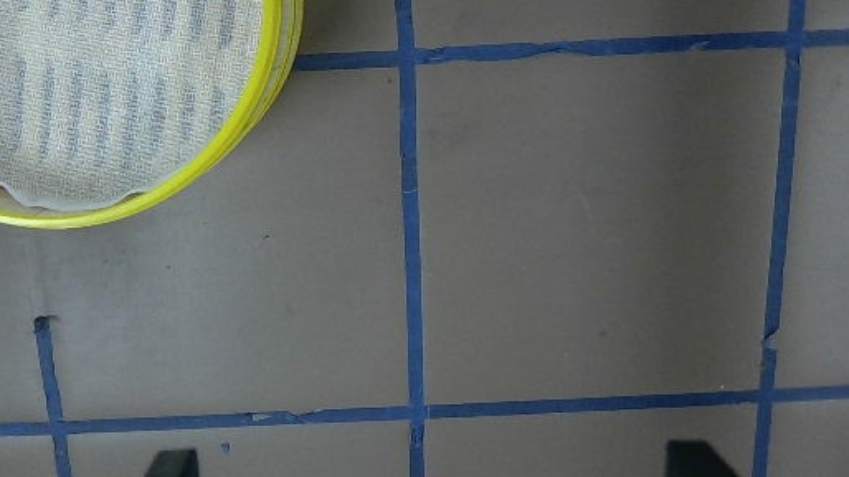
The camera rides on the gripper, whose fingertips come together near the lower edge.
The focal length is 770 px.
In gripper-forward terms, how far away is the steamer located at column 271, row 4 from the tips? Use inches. 7.6
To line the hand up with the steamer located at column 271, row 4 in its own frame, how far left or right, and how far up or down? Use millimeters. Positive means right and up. [-57, 120]
